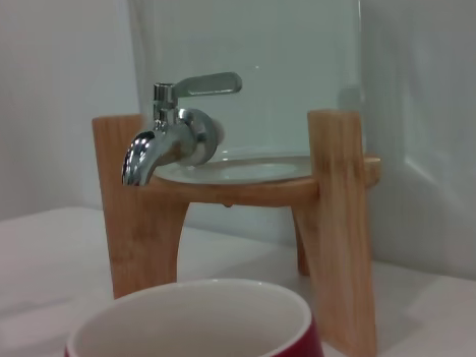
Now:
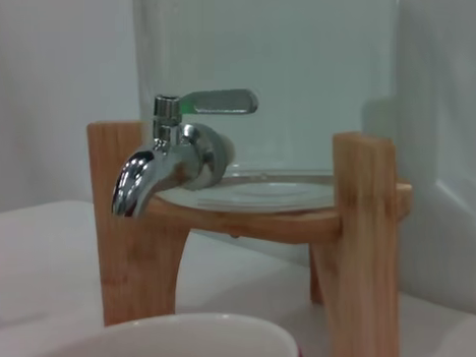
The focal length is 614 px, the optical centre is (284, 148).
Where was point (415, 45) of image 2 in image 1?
[380, 38]
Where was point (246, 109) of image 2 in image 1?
[232, 88]
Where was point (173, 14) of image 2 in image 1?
[165, 16]
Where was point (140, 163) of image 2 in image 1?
[143, 142]
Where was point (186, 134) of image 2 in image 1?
[181, 117]
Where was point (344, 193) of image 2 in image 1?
[319, 161]
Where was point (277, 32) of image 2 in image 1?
[255, 26]
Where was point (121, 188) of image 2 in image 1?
[128, 164]
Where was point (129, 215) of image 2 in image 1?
[137, 185]
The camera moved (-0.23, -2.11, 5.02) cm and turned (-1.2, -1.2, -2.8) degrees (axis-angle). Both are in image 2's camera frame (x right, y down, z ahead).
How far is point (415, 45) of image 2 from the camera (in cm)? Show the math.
Same point in image 1: (380, 38)
Lens distortion: small
With the camera's turn undone = (380, 38) rotated by (1.2, 1.2, 2.8) degrees = (399, 29)
Parallax in x = 399 − 415 = -16 px
Pixels from centre = 399 − 284 = 115 px
Depth = (focal length × move right − pixels from centre × move ahead) / parallax = (614 × (-0.23) − 115 × 5.02) / (-16) = (-141.22 − 577.3) / (-16) = -718.52 / (-16) = 44.9 cm
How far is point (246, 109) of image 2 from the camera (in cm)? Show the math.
Same point in image 1: (232, 88)
Lens distortion: small
With the camera's turn undone = (232, 88) rotated by (1.2, 1.2, 2.8) degrees = (248, 73)
Parallax in y = 73 − 109 = -36 px
Pixels from centre = 73 − 148 = -75 px
Depth = (focal length × move down − pixels from centre × move ahead) / parallax = (614 × (-2.11) − (-75) × 5.02) / (-36) = (-1295.54 − (-376.5)) / (-36) = -919.04 / (-36) = 25.5 cm
